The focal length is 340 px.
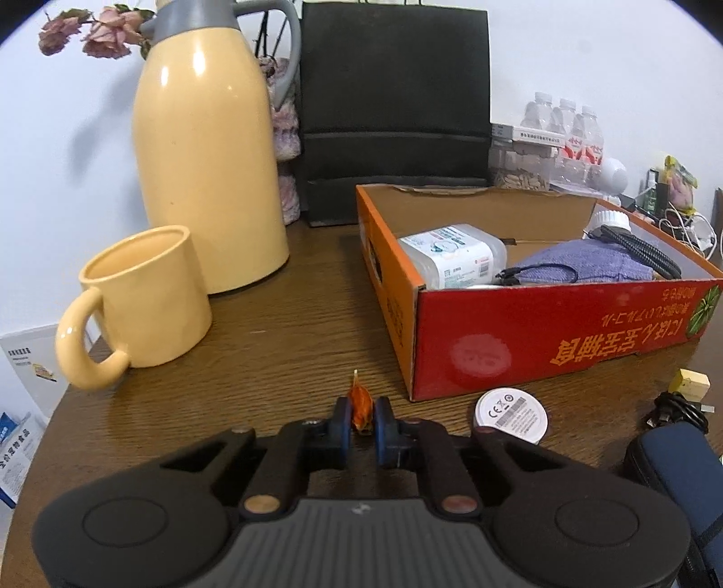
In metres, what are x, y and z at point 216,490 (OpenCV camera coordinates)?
(-0.033, 0.038, 0.065)

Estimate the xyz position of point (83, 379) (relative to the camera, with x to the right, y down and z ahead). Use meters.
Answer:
(-0.171, 0.032, 0.151)

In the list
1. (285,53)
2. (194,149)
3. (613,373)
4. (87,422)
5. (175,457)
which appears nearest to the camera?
(175,457)

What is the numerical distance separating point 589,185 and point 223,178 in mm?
650

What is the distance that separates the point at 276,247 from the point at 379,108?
231 mm

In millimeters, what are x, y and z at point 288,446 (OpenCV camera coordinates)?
(-20, 33, 87)

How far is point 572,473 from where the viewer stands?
0.206 feet

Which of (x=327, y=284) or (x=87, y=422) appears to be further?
(x=327, y=284)

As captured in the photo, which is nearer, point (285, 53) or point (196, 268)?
point (196, 268)

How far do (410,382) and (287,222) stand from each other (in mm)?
344

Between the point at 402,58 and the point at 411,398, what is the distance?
0.409 metres

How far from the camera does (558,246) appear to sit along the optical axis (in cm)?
26.4

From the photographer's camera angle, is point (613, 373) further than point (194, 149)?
No

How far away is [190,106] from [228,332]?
7.29 inches

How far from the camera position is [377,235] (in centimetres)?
21.1

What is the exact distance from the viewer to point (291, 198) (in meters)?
0.424

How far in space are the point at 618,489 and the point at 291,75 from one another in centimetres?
46.4

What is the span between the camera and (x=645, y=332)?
17.5cm

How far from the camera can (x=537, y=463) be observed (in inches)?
2.98

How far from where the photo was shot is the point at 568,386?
7.06 inches

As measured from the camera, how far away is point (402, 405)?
0.582ft

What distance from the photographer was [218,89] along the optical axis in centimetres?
20.1

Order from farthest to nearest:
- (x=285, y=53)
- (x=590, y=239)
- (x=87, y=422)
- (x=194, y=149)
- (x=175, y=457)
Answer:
1. (x=285, y=53)
2. (x=590, y=239)
3. (x=194, y=149)
4. (x=87, y=422)
5. (x=175, y=457)
